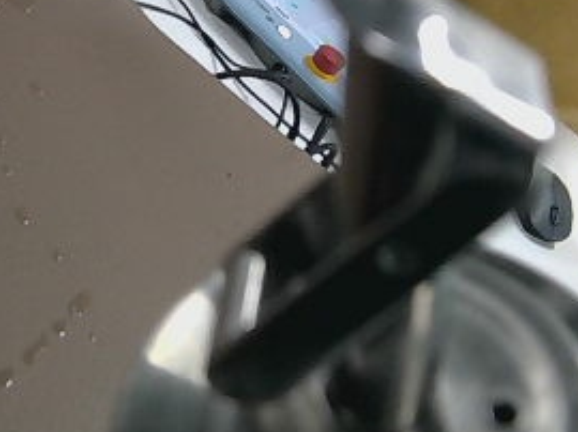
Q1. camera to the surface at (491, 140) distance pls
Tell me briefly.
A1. Approximately 5.4 inches.

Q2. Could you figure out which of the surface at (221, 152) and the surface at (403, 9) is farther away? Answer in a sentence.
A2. That would be the surface at (221, 152).

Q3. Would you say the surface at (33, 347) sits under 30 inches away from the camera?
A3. yes

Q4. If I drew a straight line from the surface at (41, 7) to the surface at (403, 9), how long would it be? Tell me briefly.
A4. ~18.3 inches

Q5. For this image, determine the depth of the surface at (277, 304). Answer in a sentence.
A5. That's 6.4 inches.

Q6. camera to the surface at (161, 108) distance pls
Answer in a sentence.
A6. It's roughly 22.8 inches from the lens.

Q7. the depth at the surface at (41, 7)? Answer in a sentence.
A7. It's roughly 22.4 inches from the lens.

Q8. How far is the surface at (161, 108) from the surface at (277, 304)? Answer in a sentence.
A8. That's roughly 16.9 inches.

